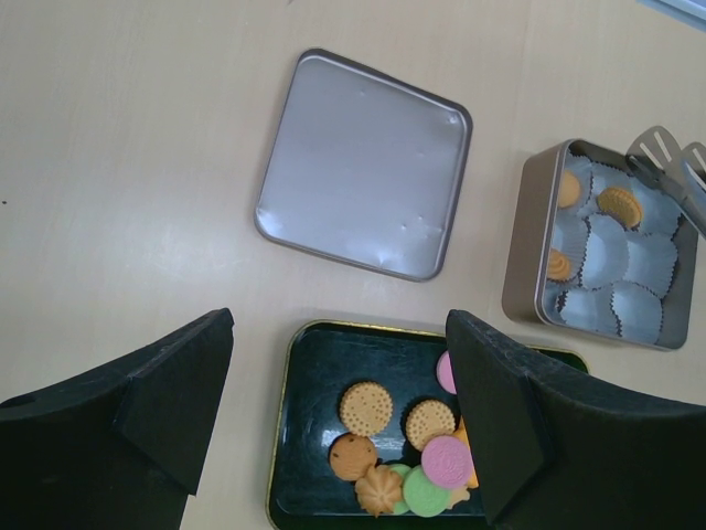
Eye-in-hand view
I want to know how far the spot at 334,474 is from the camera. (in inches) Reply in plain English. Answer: The range from the camera to the spot at 334,474 is 15.1 inches.
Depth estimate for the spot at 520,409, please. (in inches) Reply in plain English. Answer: Measured from the camera, the spot at 520,409 is 3.3 inches away.
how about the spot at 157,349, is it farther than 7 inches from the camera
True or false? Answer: false
